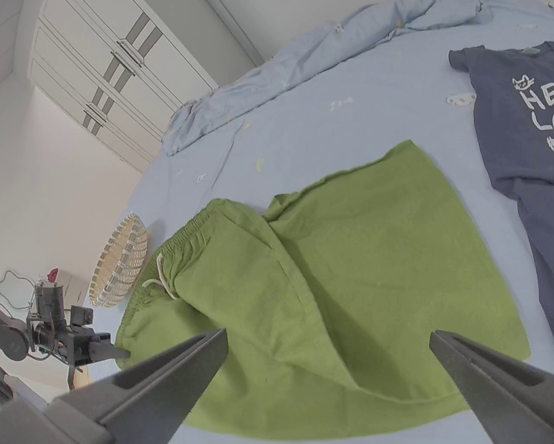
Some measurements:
**Question:** Identify whichever of pixel (x=143, y=212) and pixel (x=253, y=30) lies farther from the camera.
**Answer:** pixel (x=253, y=30)

**Question:** depth of pixel (x=258, y=232)
**Answer:** about 289 mm

**Question:** Camera distance of pixel (x=174, y=328)?
**Answer:** about 275 mm

**Question:** Depth of pixel (x=284, y=116) from the viewer?
**Answer:** about 499 mm

**Question:** Where along the depth axis is pixel (x=161, y=107), counting from the camera?
**Answer:** about 1443 mm

**Question:** Camera distance of pixel (x=262, y=122)?
**Answer:** about 564 mm

